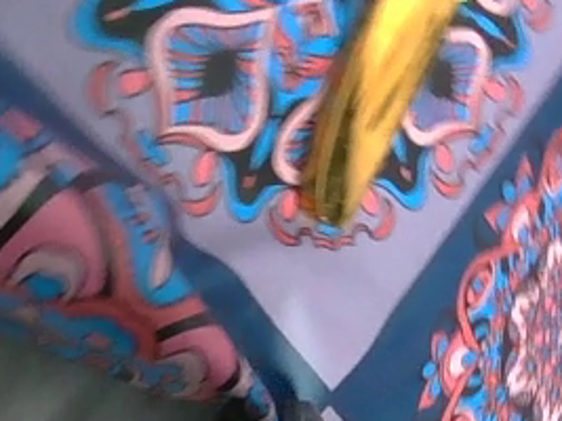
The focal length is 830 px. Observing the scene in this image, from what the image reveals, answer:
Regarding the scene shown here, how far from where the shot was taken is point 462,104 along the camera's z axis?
0.165m

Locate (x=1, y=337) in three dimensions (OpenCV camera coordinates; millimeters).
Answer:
(-40, 18, 118)

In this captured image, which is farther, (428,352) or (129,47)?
(428,352)

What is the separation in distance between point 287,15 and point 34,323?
0.061 m

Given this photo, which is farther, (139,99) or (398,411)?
(398,411)

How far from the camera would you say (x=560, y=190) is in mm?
193

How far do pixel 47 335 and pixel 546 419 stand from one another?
14.4cm

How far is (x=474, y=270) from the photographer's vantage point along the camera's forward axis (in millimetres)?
177

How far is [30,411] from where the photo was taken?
12.3 cm

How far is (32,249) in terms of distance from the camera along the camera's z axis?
4.40 inches

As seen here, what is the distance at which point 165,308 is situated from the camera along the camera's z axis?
4.95 inches

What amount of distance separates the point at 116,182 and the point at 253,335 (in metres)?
0.037

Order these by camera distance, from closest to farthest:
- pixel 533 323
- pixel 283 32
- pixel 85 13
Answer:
pixel 85 13 → pixel 283 32 → pixel 533 323

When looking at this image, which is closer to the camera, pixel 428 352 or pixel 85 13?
pixel 85 13

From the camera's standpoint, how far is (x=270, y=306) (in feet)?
0.467

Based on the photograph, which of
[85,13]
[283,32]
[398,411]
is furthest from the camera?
[398,411]

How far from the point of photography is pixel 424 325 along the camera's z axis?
16.9 cm

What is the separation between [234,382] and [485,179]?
0.071 meters

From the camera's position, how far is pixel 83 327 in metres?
0.120

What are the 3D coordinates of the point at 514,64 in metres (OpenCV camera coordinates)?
(0.048, -0.030, 0.173)

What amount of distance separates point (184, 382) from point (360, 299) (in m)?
0.040

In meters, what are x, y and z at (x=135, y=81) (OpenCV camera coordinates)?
(-0.020, -0.018, 0.121)
